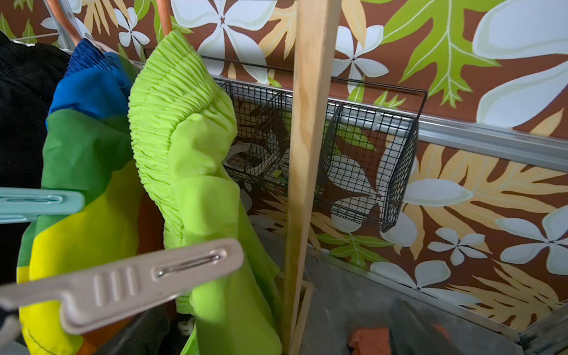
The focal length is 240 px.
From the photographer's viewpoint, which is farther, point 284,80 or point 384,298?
point 384,298

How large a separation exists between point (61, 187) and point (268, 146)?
0.418 meters

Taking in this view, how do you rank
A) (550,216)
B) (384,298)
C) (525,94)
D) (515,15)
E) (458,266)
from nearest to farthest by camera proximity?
1. (515,15)
2. (525,94)
3. (550,216)
4. (458,266)
5. (384,298)

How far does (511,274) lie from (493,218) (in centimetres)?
13.7

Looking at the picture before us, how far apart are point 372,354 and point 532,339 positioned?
14.87 inches

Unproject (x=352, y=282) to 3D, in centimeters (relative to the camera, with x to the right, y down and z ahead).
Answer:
(16.9, 24.4, 60.1)

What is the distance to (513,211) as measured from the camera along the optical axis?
42.5 centimetres

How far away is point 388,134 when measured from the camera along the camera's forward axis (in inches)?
17.00

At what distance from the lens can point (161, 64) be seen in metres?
0.128

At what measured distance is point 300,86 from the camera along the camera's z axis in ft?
0.478

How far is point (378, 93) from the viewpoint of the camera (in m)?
0.403

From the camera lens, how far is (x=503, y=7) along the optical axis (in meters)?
0.302

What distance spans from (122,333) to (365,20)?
419mm

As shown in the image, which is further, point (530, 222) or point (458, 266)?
point (458, 266)

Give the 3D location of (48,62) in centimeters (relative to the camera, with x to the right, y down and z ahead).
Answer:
(-27.6, -12.6, 26.4)

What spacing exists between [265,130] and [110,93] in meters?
0.354

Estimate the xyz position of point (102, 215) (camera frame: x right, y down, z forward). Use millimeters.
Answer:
(-131, 26, 164)

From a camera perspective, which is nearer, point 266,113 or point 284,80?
point 284,80

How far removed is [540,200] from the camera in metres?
0.400

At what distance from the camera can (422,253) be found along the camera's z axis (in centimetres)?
54.8

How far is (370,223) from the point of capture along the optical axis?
56.2cm

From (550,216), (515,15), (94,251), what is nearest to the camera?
(94,251)

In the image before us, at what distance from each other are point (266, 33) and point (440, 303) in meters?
0.673
